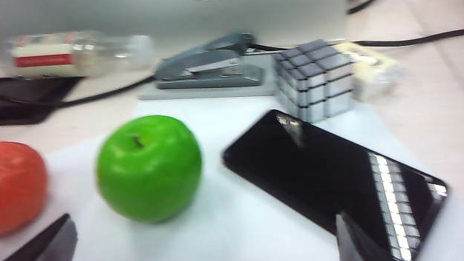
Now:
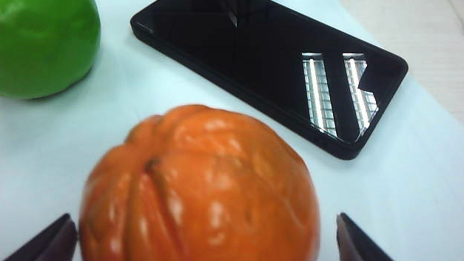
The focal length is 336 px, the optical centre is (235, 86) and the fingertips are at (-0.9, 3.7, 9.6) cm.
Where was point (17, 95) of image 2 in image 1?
[147, 220]
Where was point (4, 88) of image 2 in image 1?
[141, 215]
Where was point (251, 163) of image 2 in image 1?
out of view
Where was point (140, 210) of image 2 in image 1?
out of view
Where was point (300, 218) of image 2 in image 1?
out of view
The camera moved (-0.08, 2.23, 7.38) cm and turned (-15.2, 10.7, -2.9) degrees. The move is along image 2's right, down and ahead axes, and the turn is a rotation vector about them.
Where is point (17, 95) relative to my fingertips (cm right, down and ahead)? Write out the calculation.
Match in image 1: (147, 220)
Lens distortion: small
Without the rotation = (147, 220) rotated by (15.2, -10.7, 2.9) degrees = (79, 124)
Parallax in x = 79 − 17 = 62 px
Pixels from centre = 79 − 235 = -156 px
Depth = (focal length × move right − pixels from centre × move ahead) / parallax = (336 × (-0.08) − (-156) × 7.38) / 62 = (-26.88 − (-1151.28)) / 62 = 1124.4 / 62 = 18.1 cm
Right of the camera = (x − centre x) × depth / focal length = (17 − 235) × 18.1 / 336 = -11.7 cm
Down from the camera = (y − centre y) × depth / focal length = (95 − 86) × 18.1 / 336 = 0.5 cm
Offset = (right, down, depth) − fingertips = (-11.7, 0.5, 18.1) − (-0.9, 3.7, 9.6) = (-10.8, -3.2, 8.5) cm
Between the fingers? no
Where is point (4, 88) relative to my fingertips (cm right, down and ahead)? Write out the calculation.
Match in image 1: (141, 215)
Lens distortion: small
Without the rotation = (141, 215) rotated by (15.2, -10.7, 2.9) degrees = (73, 119)
Parallax in x = 73 − 4 = 69 px
Pixels from centre = 73 − 235 = -162 px
Depth = (focal length × move right − pixels from centre × move ahead) / parallax = (336 × (-0.08) − (-162) × 7.38) / 69 = (-26.88 − (-1195.56)) / 69 = 1168.68 / 69 = 16.9 cm
Right of the camera = (x − centre x) × depth / focal length = (4 − 235) × 16.9 / 336 = -11.6 cm
Down from the camera = (y − centre y) × depth / focal length = (88 − 86) × 16.9 / 336 = 0.1 cm
Offset = (right, down, depth) − fingertips = (-11.6, 0.1, 16.9) − (-0.9, 3.7, 9.6) = (-10.7, -3.6, 7.3) cm
Between the fingers? no
